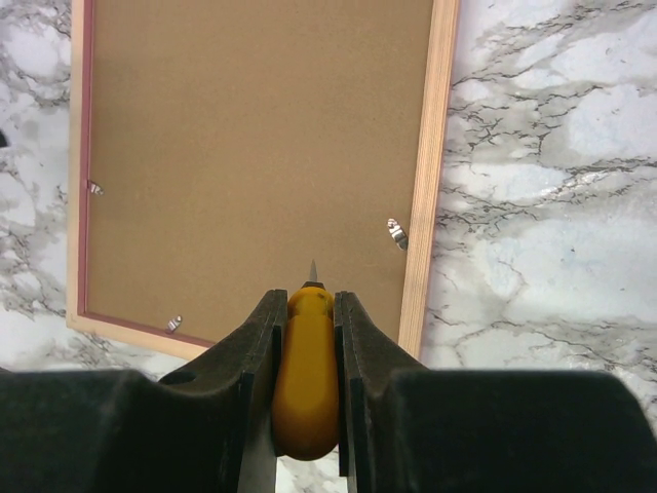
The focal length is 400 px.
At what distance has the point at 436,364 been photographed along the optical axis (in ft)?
0.937

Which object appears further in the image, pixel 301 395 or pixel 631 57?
pixel 631 57

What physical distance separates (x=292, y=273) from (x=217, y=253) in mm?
69

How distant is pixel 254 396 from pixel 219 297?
10.44 inches

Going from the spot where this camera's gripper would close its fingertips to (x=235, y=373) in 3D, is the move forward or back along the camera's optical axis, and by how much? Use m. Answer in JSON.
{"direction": "back", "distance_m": 0.073}

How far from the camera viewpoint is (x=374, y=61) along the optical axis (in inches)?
10.86

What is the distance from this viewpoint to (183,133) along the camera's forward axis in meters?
0.334

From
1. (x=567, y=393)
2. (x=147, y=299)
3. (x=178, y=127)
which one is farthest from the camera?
(x=147, y=299)

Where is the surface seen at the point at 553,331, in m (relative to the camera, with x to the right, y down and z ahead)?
(0.144, 0.053, 0.258)

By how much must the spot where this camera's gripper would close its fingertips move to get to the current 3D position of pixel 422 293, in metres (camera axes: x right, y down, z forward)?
(0.067, 0.010, 0.118)

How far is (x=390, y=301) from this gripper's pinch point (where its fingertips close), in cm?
14.3

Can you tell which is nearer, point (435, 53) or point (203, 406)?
point (203, 406)

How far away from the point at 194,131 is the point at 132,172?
0.074m

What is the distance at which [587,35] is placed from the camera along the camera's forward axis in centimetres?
24.0

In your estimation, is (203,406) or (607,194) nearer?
(203,406)

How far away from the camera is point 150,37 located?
34.0 centimetres

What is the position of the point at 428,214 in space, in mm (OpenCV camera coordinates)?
(63, -22, 261)

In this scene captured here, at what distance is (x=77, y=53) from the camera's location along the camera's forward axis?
1.176 ft

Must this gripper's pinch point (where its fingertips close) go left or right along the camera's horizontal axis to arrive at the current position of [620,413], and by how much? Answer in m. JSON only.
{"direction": "right", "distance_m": 0.029}

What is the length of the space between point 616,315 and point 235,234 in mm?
269

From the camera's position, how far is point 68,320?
1.262ft

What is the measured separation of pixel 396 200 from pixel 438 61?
0.301ft

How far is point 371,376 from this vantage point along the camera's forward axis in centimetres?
7.3

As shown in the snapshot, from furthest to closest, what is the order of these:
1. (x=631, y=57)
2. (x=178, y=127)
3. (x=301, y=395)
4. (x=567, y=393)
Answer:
1. (x=178, y=127)
2. (x=631, y=57)
3. (x=301, y=395)
4. (x=567, y=393)

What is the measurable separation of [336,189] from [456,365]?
15.0cm

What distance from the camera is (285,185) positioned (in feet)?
1.000

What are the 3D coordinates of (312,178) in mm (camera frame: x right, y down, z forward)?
(-14, -52, 297)
